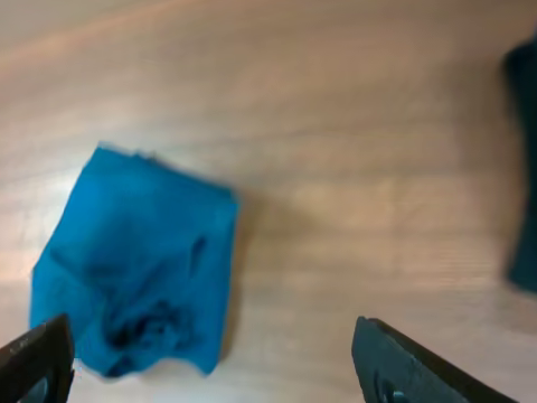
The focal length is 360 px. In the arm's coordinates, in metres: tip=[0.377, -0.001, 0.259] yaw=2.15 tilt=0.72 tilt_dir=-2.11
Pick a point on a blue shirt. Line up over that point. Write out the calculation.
Blue shirt: at (192, 305)
Where the gripper would land: (325, 294)
Gap right in the image ≈ -0.121 m
Gap up in the image ≈ -0.011 m
Image right, in the arm's axes = (cos(yaw), sin(yaw)) = (cos(2.15), sin(2.15)) = (-0.547, 0.837)
Image up, in the arm's axes = (-sin(yaw), cos(yaw)) = (-0.837, -0.547)
Move = gap right × image right + gap up × image up = -0.121 × (-0.547, 0.837) + (-0.011) × (-0.837, -0.547) = (0.075, -0.095) m
New position = tip + move = (0.377, -0.001) + (0.075, -0.095) = (0.452, -0.096) m
Distance to move = √(0.075² + (-0.095)²) = 0.121 m
Lined up already (within 0.02 m)? 0.121 ≥ 0.02, so no
